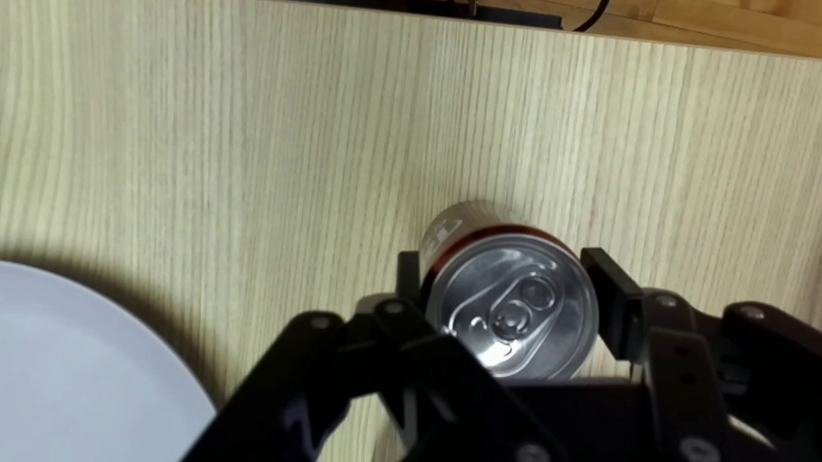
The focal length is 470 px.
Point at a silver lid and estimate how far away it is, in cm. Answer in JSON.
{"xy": [512, 300], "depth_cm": 14.8}
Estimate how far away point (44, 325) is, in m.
0.259
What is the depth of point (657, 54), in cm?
24.1
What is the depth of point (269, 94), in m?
0.244
